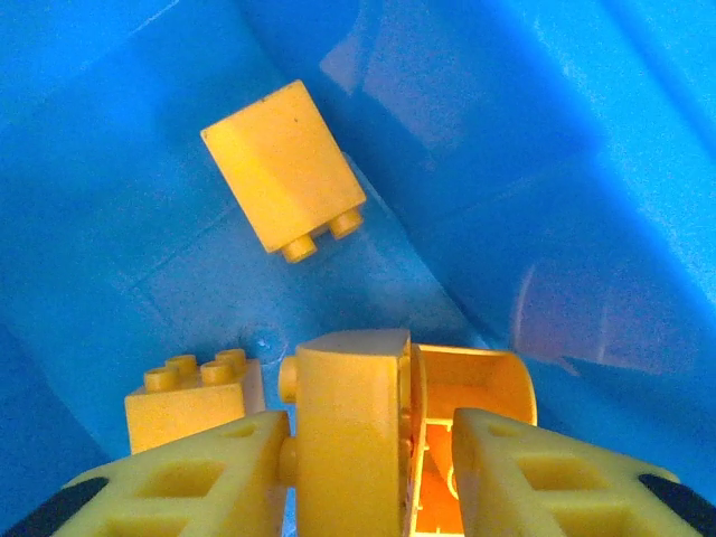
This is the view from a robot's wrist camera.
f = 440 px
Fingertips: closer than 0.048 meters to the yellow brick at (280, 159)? No
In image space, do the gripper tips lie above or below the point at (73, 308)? Below
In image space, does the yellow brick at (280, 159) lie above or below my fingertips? Above
